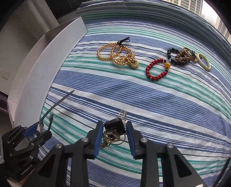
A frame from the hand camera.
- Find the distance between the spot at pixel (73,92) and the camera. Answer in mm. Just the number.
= 208
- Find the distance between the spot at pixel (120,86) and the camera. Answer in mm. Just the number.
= 194
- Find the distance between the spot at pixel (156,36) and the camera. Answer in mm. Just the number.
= 244
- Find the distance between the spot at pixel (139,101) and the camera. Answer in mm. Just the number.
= 177
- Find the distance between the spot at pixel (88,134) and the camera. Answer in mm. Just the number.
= 85
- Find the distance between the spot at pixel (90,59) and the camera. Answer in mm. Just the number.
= 238
